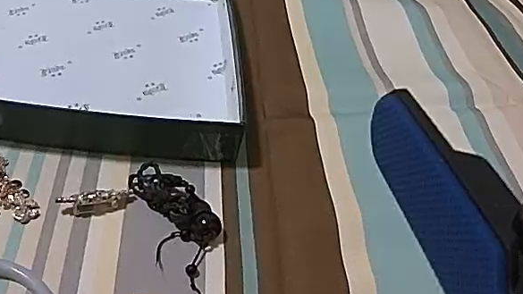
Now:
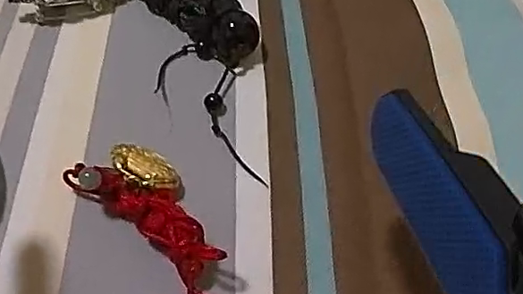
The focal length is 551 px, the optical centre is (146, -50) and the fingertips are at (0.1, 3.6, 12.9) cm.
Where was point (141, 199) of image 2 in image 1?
out of view
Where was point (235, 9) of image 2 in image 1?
[206, 210]
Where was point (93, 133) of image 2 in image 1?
[117, 288]
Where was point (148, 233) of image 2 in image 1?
out of view
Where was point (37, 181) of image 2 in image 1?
out of view
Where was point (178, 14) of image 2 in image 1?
[168, 211]
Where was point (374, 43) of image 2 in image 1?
[300, 227]
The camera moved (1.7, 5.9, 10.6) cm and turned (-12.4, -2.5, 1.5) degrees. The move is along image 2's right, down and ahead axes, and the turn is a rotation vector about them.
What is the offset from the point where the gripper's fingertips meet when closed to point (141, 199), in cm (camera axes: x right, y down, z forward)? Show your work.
Same point in image 1: out of view, so can't triangulate
Depth ≈ 14.3 cm
Right of the camera ≈ -0.1 cm
Down from the camera ≈ 7.0 cm
From the fingertips = (right, down, depth) − fingertips = (-0.1, 7.0, 14.3) − (0.1, 3.6, 12.9) = (-0.2, 3.4, 1.4) cm
Is that point where the fingertips would close? no
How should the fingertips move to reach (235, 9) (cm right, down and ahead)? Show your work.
Same point in image 1: (206, 210)
Lens distortion: too large to triangulate
Depth ≈ 19.5 cm
Right of the camera = (x − centre x) × depth ÷ focal length = (235 − 146) × 19.5 ÷ 551 = 3.1 cm
Down from the camera = (y − centre y) × depth ÷ focal length = (9 − (-50)) × 19.5 ÷ 551 = 2.1 cm
From the fingertips = (right, down, depth) − fingertips = (3.1, 2.1, 19.5) − (0.1, 3.6, 12.9) = (3.0, -1.5, 6.6) cm
Is that point where the fingertips would close? no
